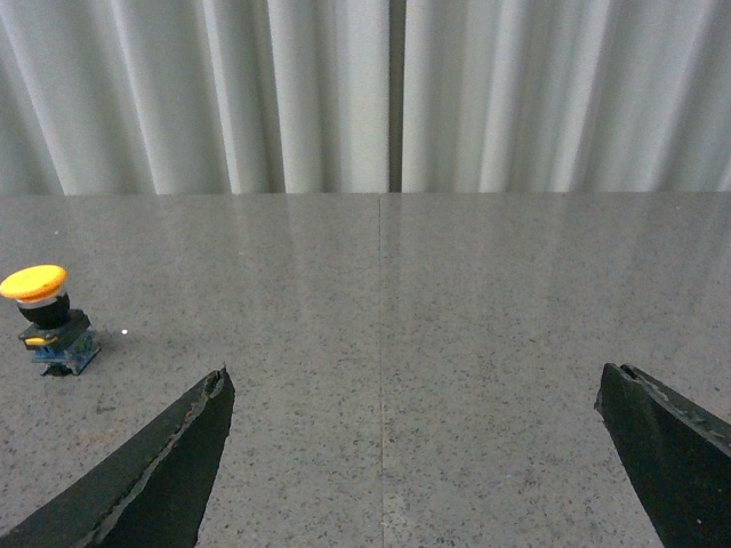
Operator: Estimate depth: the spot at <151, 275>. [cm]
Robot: 47.6 centimeters
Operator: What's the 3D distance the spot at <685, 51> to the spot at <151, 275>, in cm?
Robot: 73.0 centimeters
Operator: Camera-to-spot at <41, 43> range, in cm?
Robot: 60.8 centimeters
